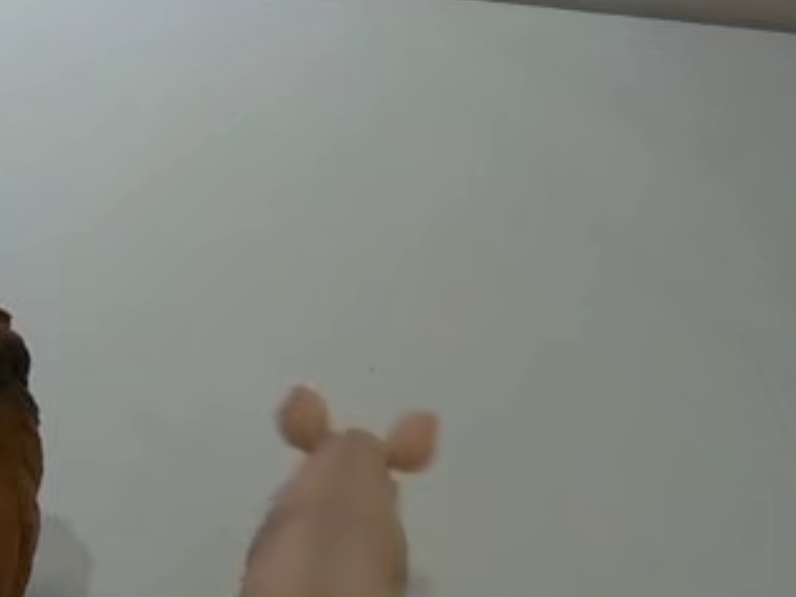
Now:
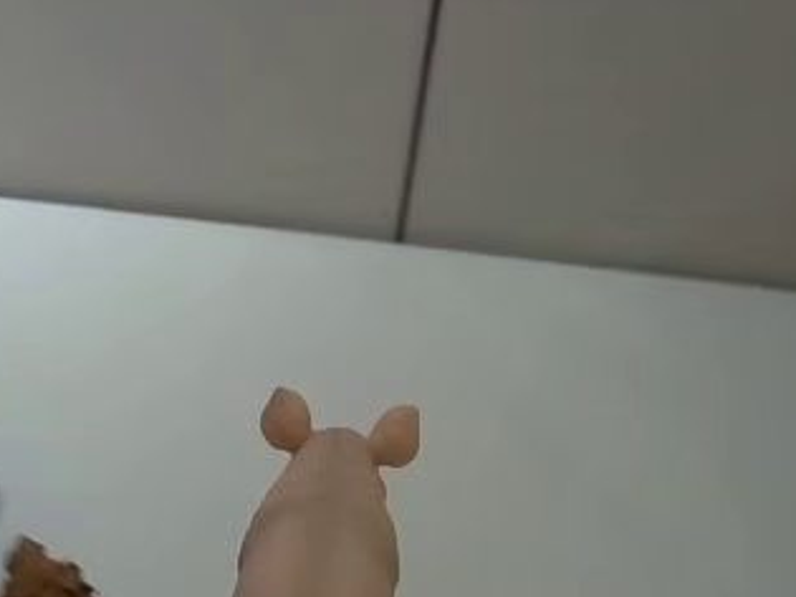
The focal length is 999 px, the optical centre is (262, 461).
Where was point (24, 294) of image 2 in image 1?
out of view
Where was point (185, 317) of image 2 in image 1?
[130, 67]
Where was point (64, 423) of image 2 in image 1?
out of view
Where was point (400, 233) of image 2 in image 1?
out of view
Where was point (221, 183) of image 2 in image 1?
out of view
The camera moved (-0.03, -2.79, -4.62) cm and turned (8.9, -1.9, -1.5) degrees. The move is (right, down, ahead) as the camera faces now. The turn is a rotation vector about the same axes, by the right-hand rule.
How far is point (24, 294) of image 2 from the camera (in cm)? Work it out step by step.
In image 1: out of view, so can't triangulate
Estimated depth ≈ 46.9 cm
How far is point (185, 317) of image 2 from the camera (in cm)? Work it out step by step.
In image 1: (130, 67)
Lens distortion: small
With the camera's turn undone = (130, 67) rotated by (-8.9, 1.9, 1.5) degrees = (177, 236)
Disparity in y = 236 − 317 = -81 px
Pixels from centre = 236 − 461 = -225 px
Depth = (focal length × move down − pixels from centre × move ahead) / disparity = (999 × (-2.79) − (-225) × (-4.62)) / (-81) = (-2787.21 − 1039.5) / (-81) = -3826.71 / (-81) = 47.2 cm
